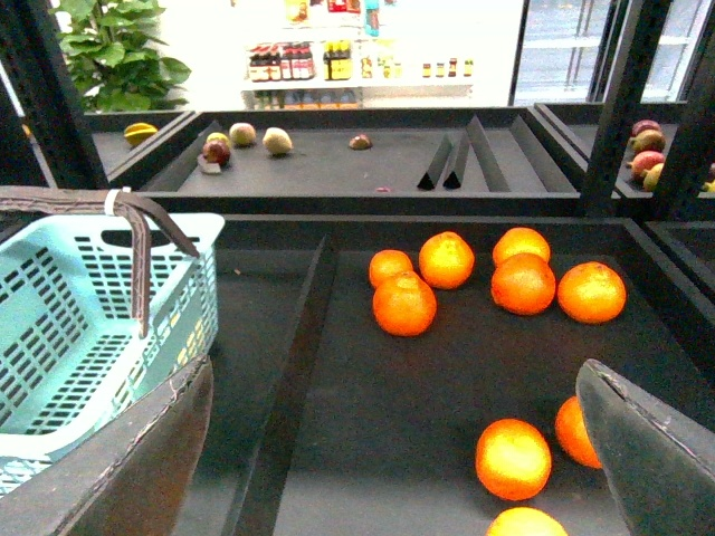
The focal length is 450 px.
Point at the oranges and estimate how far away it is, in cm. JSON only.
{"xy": [448, 259], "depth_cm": 76.7}
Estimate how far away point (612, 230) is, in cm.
83.5
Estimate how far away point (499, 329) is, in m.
0.702
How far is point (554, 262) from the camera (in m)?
0.847
